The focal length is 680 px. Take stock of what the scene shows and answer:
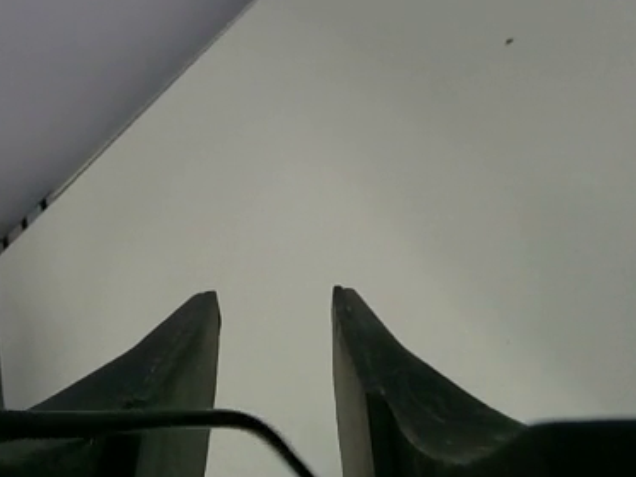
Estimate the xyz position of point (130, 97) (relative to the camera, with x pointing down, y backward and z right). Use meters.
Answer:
(-0.146, -0.690, -0.195)

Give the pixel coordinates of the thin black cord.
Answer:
[246, 423]

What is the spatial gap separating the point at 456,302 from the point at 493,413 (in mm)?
257

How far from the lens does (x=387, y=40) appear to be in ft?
1.546

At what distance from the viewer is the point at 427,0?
0.469 meters

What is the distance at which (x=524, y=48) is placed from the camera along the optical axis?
1.294 feet

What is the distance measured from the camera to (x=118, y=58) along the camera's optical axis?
663 mm

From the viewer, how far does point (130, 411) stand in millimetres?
82

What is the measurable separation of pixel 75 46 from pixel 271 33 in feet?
0.685

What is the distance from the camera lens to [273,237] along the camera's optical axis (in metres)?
0.436

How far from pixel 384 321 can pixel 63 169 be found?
0.478 metres

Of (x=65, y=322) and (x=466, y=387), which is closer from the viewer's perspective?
(x=466, y=387)

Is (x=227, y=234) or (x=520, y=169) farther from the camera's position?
(x=227, y=234)

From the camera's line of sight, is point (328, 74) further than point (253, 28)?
No

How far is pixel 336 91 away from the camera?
1.559ft

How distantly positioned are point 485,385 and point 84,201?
42.8 centimetres

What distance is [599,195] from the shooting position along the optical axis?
0.321 meters

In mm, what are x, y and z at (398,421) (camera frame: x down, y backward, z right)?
(21, -78, 9)
